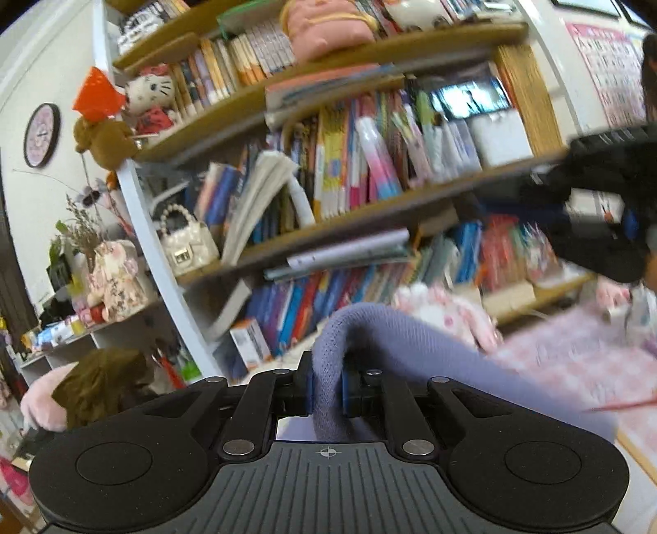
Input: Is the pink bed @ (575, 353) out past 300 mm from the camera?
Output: yes
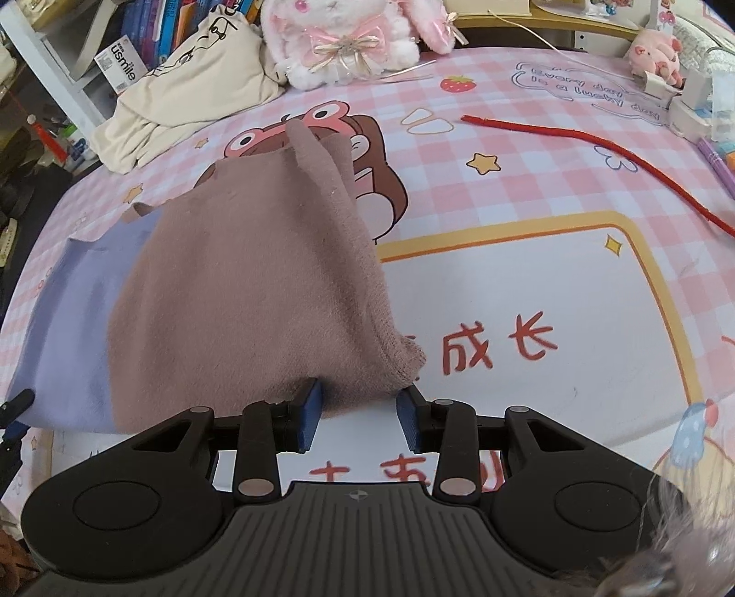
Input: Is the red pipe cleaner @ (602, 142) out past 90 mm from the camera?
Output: yes
